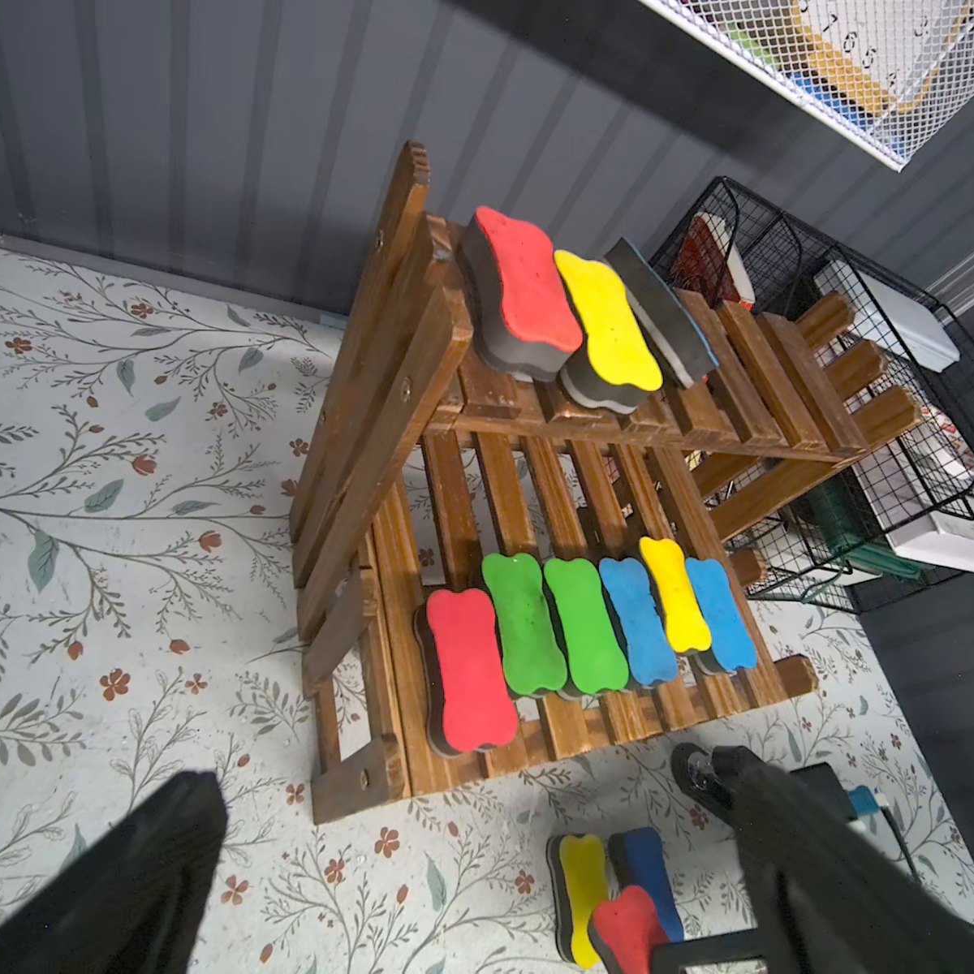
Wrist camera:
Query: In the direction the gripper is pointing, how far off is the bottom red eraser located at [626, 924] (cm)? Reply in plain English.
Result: To be level with the bottom red eraser located at [626, 924], the gripper must still advance 10.7 cm.
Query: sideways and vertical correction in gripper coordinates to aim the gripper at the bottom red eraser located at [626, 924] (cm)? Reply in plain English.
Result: To center the bottom red eraser located at [626, 924] on the tool axis, the gripper moves 8.7 cm right and 25.4 cm down.
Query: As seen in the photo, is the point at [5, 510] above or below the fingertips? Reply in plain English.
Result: In the photo, the point at [5, 510] is above the fingertips.
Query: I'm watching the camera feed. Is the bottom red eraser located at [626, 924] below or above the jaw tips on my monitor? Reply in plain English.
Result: The bottom red eraser located at [626, 924] appears below the jaw tips in the picture.
